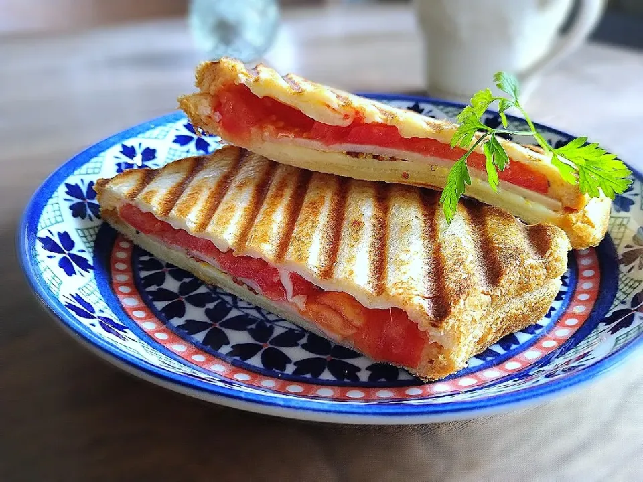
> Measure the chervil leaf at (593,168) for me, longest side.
24 millimetres
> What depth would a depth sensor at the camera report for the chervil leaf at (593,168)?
274 millimetres
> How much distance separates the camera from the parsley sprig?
281 millimetres
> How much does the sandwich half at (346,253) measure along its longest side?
143 millimetres
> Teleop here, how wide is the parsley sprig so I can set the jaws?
47 millimetres
